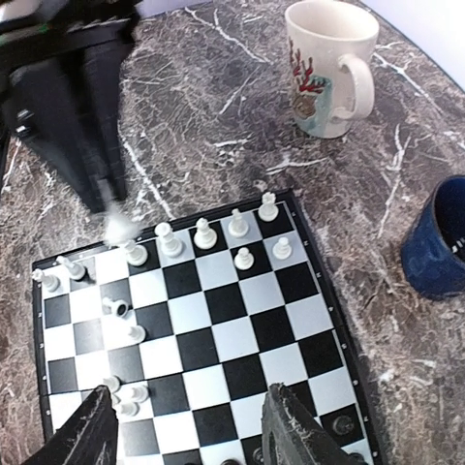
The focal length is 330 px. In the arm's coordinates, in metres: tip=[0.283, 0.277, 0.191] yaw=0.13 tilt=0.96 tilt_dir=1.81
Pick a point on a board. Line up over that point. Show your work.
Board: at (231, 331)
Going straight down, the gripper lands at: (223, 401)
Error right in the picture ≈ 0.007 m
Error up in the picture ≈ 0.057 m
Picture right, in the arm's axes = (cos(yaw), sin(yaw)) = (cos(0.13), sin(0.13)) = (0.992, 0.130)
Picture up, in the arm's axes = (-sin(yaw), cos(yaw)) = (-0.130, 0.992)
Move = error right × picture right + error up × picture up = 0.007 × (0.992, 0.130) + 0.057 × (-0.130, 0.992) = (0.000, 0.057) m
Target = tip + move = (0.283, 0.277) + (0.000, 0.057) = (0.283, 0.334) m
Distance to move = √(0.000² + 0.057²) = 0.057 m
Lined up before the move (within 0.02 m)? 0.057 ≥ 0.02, so no
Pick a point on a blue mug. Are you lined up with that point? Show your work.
Blue mug: at (442, 259)
Going straight down, the gripper lands at: (223, 401)
Error right in the picture ≈ 0.173 m
Error up in the picture ≈ 0.079 m
Picture right, in the arm's axes = (cos(yaw), sin(yaw)) = (cos(0.13), sin(0.13)) = (0.992, 0.130)
Picture up, in the arm's axes = (-sin(yaw), cos(yaw)) = (-0.130, 0.992)
Move = error right × picture right + error up × picture up = 0.173 × (0.992, 0.130) + 0.079 × (-0.130, 0.992) = (0.161, 0.101) m
Target = tip + move = (0.283, 0.277) + (0.161, 0.101) = (0.444, 0.378) m
Distance to move = √(0.161² + 0.101²) = 0.190 m
Lined up (within 0.02 m)? 0.190 ≥ 0.02, so no
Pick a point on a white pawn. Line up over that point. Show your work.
White pawn: at (267, 212)
Going straight down, the gripper lands at: (223, 401)
Error right in the picture ≈ 0.047 m
Error up in the picture ≈ 0.161 m
Picture right, in the arm's axes = (cos(yaw), sin(yaw)) = (cos(0.13), sin(0.13)) = (0.992, 0.130)
Picture up, in the arm's axes = (-sin(yaw), cos(yaw)) = (-0.130, 0.992)
Move = error right × picture right + error up × picture up = 0.047 × (0.992, 0.130) + 0.161 × (-0.130, 0.992) = (0.026, 0.166) m
Target = tip + move = (0.283, 0.277) + (0.026, 0.166) = (0.309, 0.443) m
Distance to move = √(0.026² + 0.166²) = 0.168 m
Lined up before the move (within 0.02 m)? 0.168 ≥ 0.02, so no
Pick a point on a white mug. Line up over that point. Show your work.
White mug: at (340, 23)
Going straight down, the gripper lands at: (223, 401)
Error right in the picture ≈ 0.155 m
Error up in the picture ≈ 0.335 m
Picture right, in the arm's axes = (cos(yaw), sin(yaw)) = (cos(0.13), sin(0.13)) = (0.992, 0.130)
Picture up, in the arm's axes = (-sin(yaw), cos(yaw)) = (-0.130, 0.992)
Move = error right × picture right + error up × picture up = 0.155 × (0.992, 0.130) + 0.335 × (-0.130, 0.992) = (0.110, 0.352) m
Target = tip + move = (0.283, 0.277) + (0.110, 0.352) = (0.393, 0.629) m
Distance to move = √(0.110² + 0.352²) = 0.369 m
Lined up before the move (within 0.02 m)? 0.369 ≥ 0.02, so no
